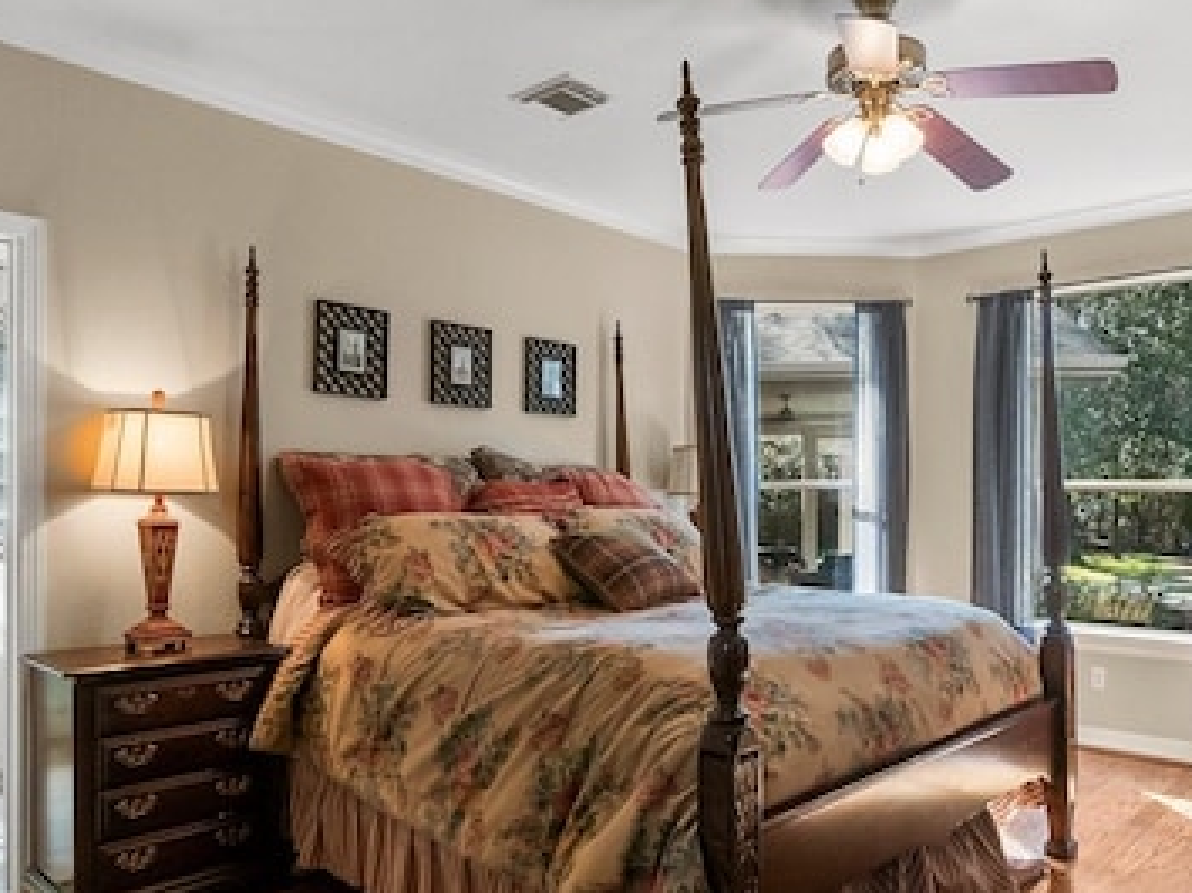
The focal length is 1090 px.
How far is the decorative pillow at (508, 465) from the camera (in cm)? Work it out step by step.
Edge pixels: (469, 453), (537, 478)
True size ≈ 29.5 cm
Size in pixels = √((537 - 469)² + (478 - 453)²) = 72 px
Distance from the camera = focal length · true size / size in pixels = 1090 · 29.5 / 72 = 446.6 cm
